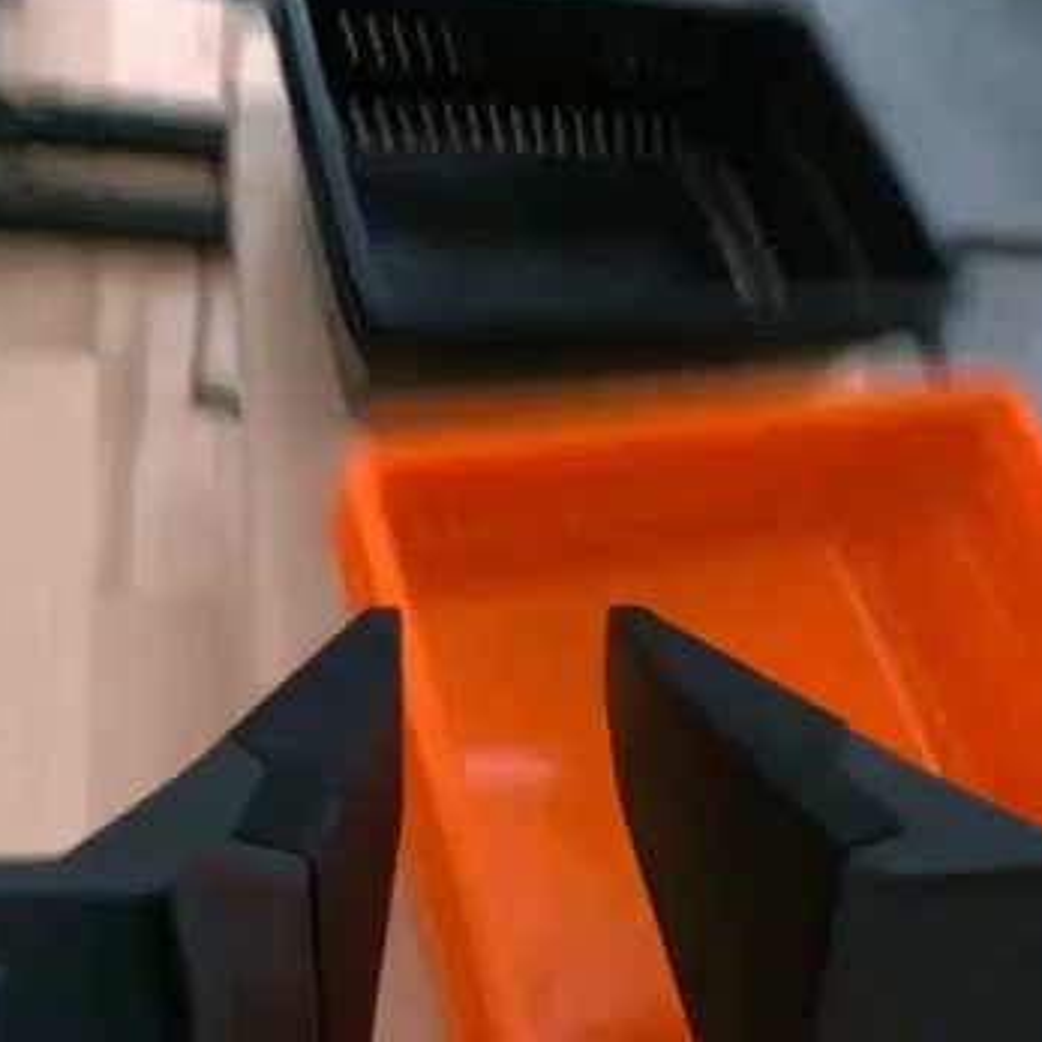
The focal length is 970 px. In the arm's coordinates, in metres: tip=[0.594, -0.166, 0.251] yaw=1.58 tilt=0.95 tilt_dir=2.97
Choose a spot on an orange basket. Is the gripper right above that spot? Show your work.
Orange basket: pixel (749, 590)
Going straight down, the gripper lands at: (259, 960)
Gap right in the picture ~ 0.114 m
Gap up in the picture ~ 0.081 m
Picture right, in the arm's axes = (cos(yaw), sin(yaw)) = (cos(1.58), sin(1.58)) = (-0.009, 1.000)
Picture up, in the arm's axes = (-sin(yaw), cos(yaw)) = (-1.000, -0.009)
Move = gap right * picture right + gap up * picture up = 0.114 * (-0.009, 1.000) + 0.081 * (-1.000, -0.009) = (-0.082, 0.113) m
Target = tip + move = (0.594, -0.166) + (-0.082, 0.113) = (0.512, -0.053) m
Distance to move = sqrt((-0.082)**2 + 0.113**2) = 0.140 m
Lined up (within 0.02 m)? 0.140 >= 0.02, so no
